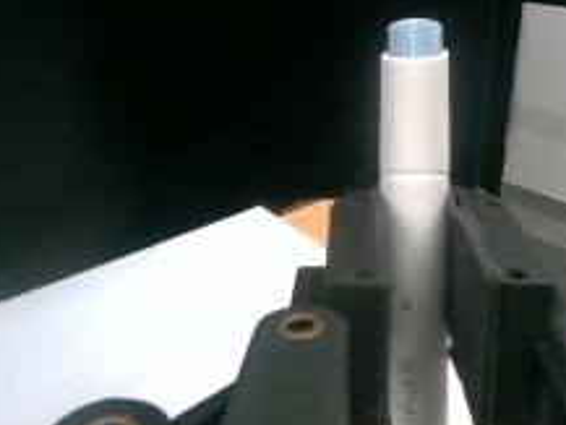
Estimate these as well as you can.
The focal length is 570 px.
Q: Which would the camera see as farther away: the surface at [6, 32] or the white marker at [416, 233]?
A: The surface at [6, 32].
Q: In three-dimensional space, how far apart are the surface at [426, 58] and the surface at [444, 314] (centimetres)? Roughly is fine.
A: Approximately 4 centimetres.
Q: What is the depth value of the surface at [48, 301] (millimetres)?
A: Approximately 500 millimetres.
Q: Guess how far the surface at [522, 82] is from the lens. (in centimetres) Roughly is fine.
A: Approximately 162 centimetres.
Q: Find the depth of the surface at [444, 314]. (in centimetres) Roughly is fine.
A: Approximately 9 centimetres.
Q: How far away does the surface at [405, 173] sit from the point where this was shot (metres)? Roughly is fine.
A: Approximately 0.09 metres.
